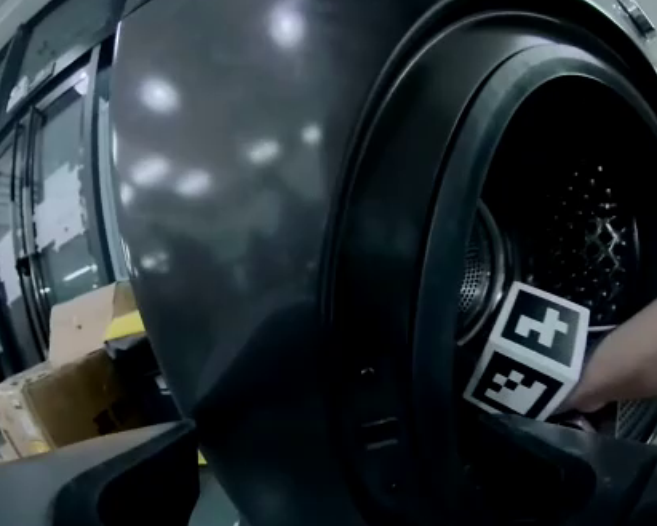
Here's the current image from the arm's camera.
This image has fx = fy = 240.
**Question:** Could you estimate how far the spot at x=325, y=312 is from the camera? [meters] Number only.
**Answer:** 0.086

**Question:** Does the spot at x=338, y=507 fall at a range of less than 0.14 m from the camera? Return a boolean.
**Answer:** true

